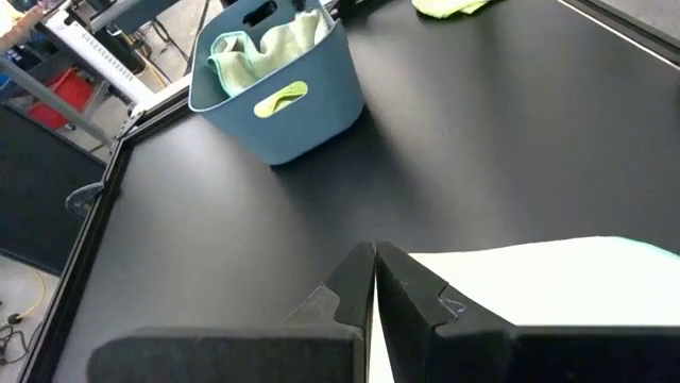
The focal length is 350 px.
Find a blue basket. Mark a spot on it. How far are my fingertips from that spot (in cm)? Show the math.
Where the fingertips would meet: at (375, 255), depth ≈ 11.0 cm
Blue basket: at (279, 136), depth ≈ 37.9 cm
Forward = object depth - fingertip depth = 37.9 - 11.0 = 26.9 cm
Right of the fingertips ≈ -8.0 cm
Down from the fingertips ≈ -8.4 cm
Straight-line distance = sqrt(forward^2 + right^2 + down^2) = sqrt(26.9^2 + (-8.0)^2 + (-8.4)^2) = 29.3 cm
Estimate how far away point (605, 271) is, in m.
0.223
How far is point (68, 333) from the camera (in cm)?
43.6
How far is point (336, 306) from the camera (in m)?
0.064
